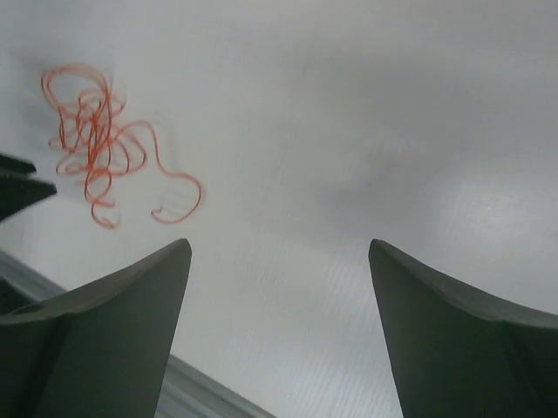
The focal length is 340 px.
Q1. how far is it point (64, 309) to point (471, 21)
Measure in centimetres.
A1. 29.9

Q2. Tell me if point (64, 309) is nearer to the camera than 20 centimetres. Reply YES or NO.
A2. YES

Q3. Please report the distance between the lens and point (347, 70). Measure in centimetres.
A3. 28.1

